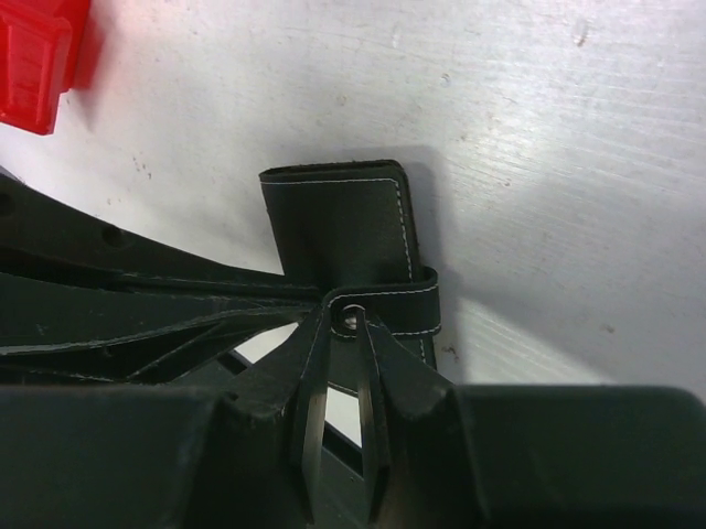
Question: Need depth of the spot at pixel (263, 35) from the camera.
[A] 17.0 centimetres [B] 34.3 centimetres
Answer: [A]

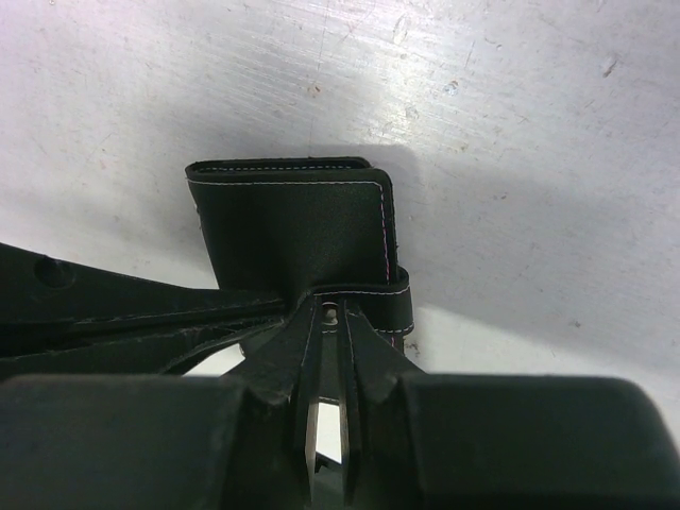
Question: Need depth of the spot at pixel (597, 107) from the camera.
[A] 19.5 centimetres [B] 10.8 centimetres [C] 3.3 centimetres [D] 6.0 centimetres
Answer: [B]

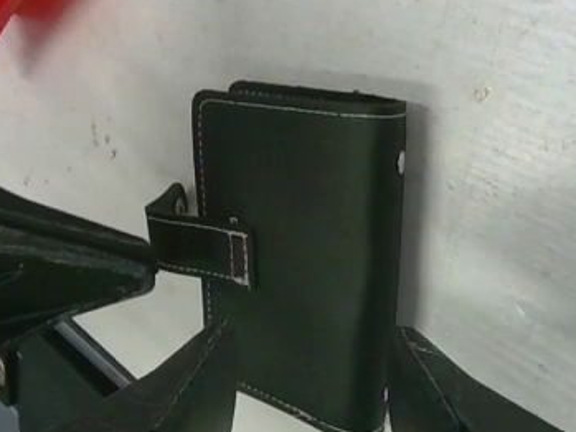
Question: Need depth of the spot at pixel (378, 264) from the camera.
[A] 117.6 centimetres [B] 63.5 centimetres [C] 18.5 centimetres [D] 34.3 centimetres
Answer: [C]

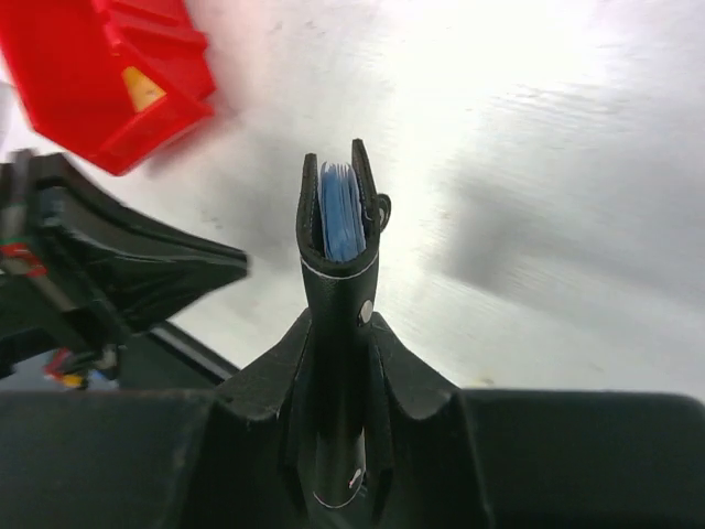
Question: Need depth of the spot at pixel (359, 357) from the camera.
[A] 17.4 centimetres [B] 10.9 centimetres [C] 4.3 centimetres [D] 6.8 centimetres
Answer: [B]

